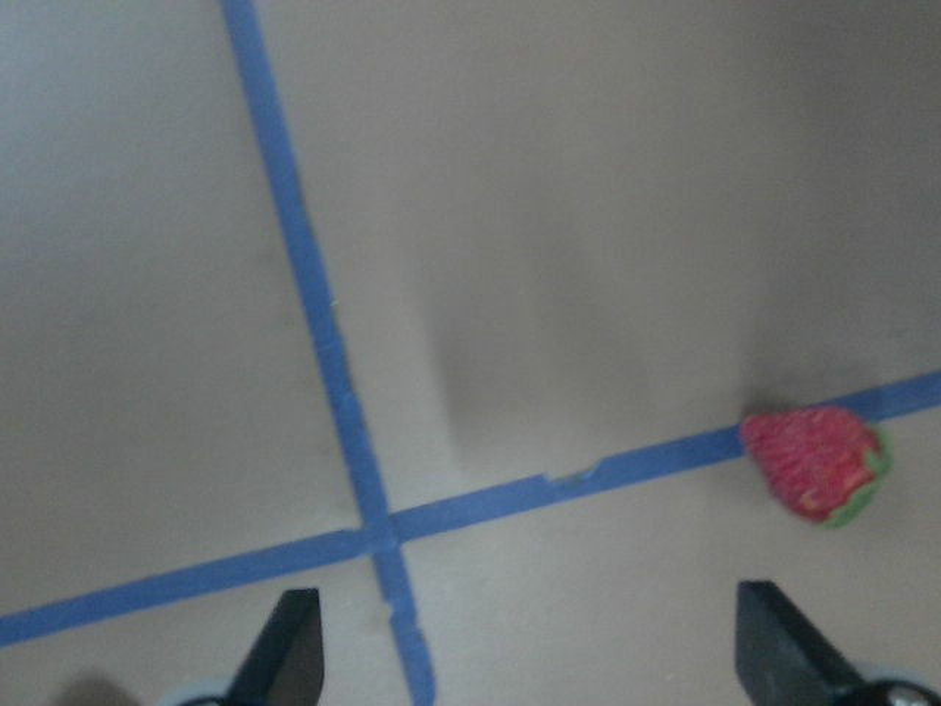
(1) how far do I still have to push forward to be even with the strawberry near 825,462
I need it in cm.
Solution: 2.1 cm.
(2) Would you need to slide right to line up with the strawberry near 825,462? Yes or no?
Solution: Yes.
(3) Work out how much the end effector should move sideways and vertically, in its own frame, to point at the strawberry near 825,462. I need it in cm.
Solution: Right: 8.0 cm; up: 2.8 cm.
